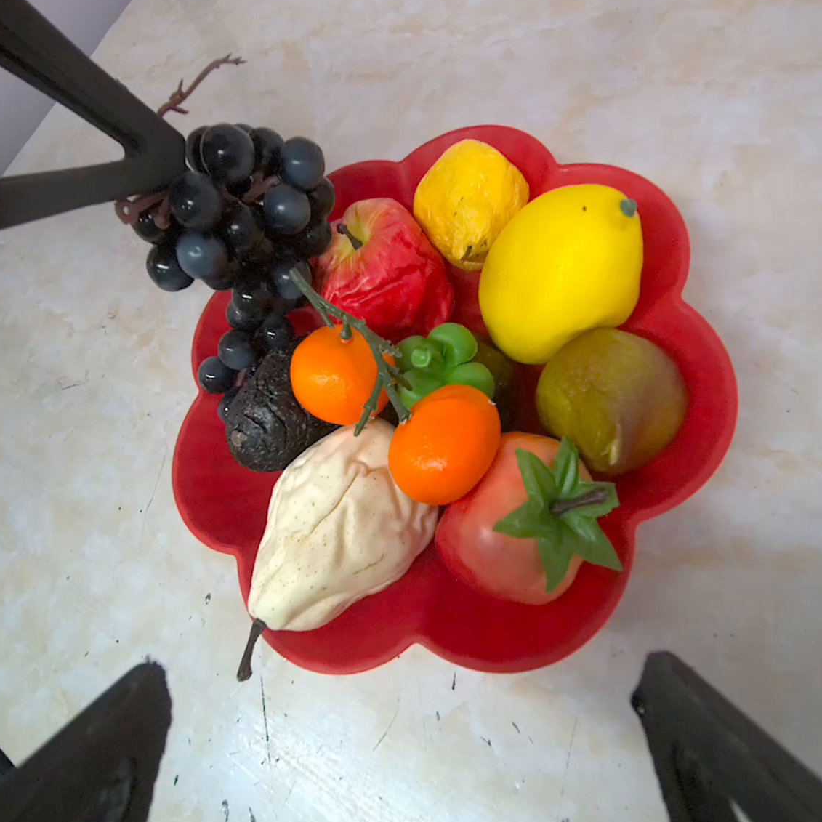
Give the up/down error between the gripper's forward axis and the brown-green fig, measured in the wrist camera view.
1.5 centimetres up
Give the up/down error between the gripper's forward axis and the glossy red flower-shaped plastic bowl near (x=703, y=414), measured in the wrist camera view.
0.5 centimetres up
Give the up/down error between the gripper's forward axis and the red apple, measured in the wrist camera view.
4.0 centimetres up
Find the left/right offset of the cream bumpy pear relative to the tips of the gripper.
2.7 centimetres left
In this image, is the dark wrinkled avocado less than 20 centimetres from the tips of the fingers?
yes
Give the distance from the end effector fingertips to the red strawberry.
~8.0 centimetres
Could you work out how far sideways the hand has to go to line up with the glossy red flower-shaped plastic bowl?
11.0 centimetres right
